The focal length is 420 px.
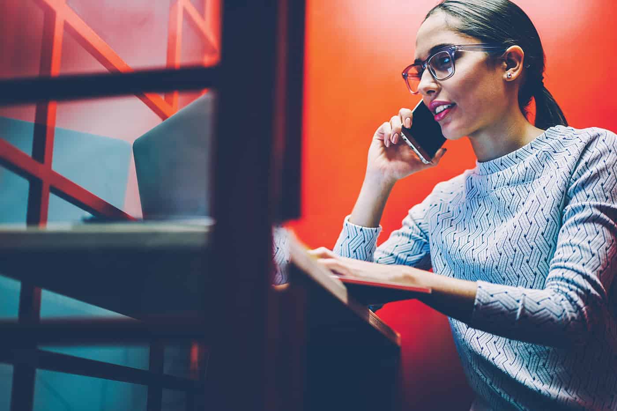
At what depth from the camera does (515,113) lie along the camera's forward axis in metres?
1.13

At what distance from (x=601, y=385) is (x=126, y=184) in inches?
57.6

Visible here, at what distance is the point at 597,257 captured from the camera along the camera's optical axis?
78 centimetres

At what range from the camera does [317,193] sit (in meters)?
1.62

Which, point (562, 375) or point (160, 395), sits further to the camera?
point (160, 395)

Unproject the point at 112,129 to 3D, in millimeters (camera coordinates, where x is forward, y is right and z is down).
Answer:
(1415, -665, -258)

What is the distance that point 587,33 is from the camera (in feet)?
4.74

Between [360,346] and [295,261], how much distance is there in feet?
1.44

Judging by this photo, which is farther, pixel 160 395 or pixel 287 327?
pixel 160 395

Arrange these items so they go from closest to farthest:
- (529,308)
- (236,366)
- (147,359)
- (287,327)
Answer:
(236,366) < (287,327) < (529,308) < (147,359)

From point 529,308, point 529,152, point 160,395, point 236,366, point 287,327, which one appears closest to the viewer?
point 236,366

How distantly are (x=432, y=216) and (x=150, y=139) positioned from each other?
0.87 meters

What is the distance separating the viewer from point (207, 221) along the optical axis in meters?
0.49

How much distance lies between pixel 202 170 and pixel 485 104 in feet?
2.49

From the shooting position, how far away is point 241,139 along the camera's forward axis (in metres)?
0.31

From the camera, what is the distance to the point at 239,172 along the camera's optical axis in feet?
1.03

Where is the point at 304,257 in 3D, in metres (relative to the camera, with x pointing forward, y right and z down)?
(0.46, 0.00, 0.06)

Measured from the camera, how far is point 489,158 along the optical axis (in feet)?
3.81

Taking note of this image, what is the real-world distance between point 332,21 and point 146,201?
3.40 ft

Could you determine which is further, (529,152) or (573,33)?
(573,33)

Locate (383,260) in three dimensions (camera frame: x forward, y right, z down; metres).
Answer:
(1.29, 0.23, 0.17)

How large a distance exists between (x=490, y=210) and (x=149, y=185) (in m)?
0.94

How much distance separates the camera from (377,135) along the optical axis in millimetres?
1337
